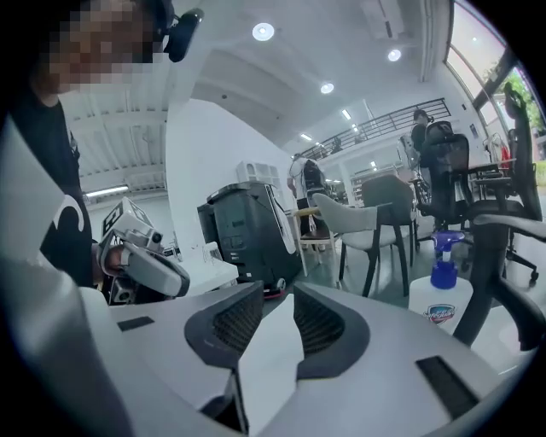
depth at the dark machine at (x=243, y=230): 40.9 inches
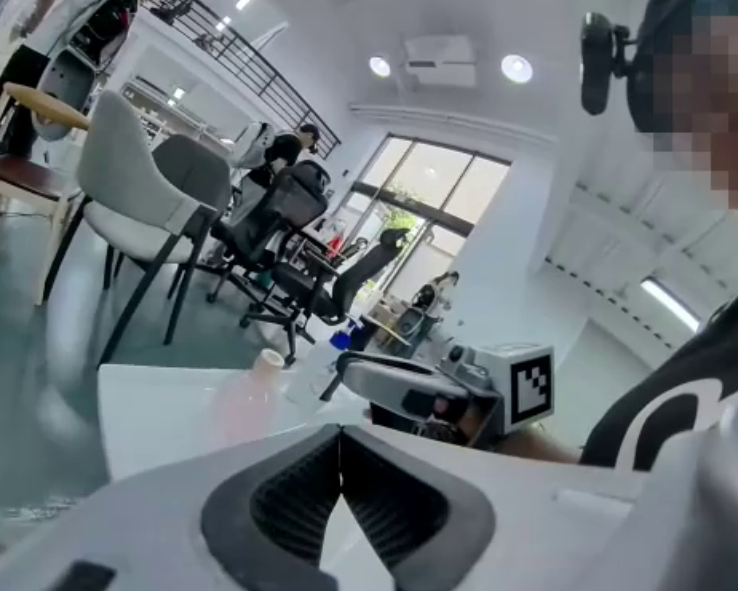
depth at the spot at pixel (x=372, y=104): 213.0 inches
